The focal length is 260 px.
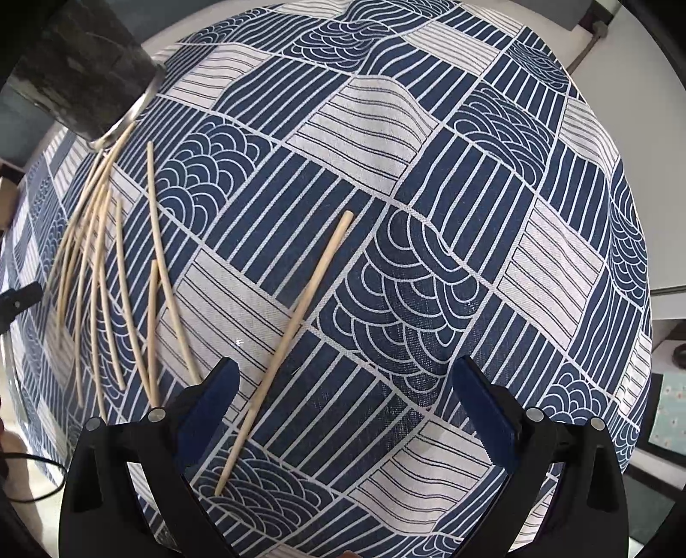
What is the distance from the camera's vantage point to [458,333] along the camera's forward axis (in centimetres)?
12.2

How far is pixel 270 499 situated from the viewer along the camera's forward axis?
0.385 ft

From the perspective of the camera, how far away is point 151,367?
12.4 centimetres

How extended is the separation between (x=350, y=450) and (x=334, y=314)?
2.88 inches

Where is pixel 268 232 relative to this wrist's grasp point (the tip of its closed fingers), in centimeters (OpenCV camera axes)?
(-3.9, -6.3, 0.2)

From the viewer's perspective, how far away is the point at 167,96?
0.148 metres

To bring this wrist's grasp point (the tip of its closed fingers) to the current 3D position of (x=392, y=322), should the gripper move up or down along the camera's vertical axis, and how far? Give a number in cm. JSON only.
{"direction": "up", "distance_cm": 1.9}

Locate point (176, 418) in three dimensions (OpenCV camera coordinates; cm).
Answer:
(-5.1, 4.1, 6.3)

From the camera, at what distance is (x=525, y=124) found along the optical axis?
0.131 meters

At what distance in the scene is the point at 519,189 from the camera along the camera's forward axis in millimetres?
127

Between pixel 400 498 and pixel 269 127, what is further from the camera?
pixel 269 127

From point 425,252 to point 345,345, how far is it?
60mm

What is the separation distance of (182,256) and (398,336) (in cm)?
12.7

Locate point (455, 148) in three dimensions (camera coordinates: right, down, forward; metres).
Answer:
(0.067, -0.081, 0.131)

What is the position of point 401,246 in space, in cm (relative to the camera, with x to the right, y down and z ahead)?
(2.9, -1.9, 12.7)

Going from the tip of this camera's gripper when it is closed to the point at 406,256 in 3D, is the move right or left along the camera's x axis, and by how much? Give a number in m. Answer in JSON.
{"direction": "right", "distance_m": 0.031}

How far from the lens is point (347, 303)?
126mm

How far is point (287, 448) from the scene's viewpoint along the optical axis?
0.395 feet

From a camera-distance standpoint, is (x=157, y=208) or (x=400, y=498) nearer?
(x=400, y=498)

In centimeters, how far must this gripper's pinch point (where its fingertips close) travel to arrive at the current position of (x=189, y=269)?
9.8

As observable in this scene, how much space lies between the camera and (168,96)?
0.484ft

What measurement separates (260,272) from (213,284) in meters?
0.028

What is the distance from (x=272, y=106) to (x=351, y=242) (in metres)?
0.108

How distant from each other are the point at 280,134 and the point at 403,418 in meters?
0.172
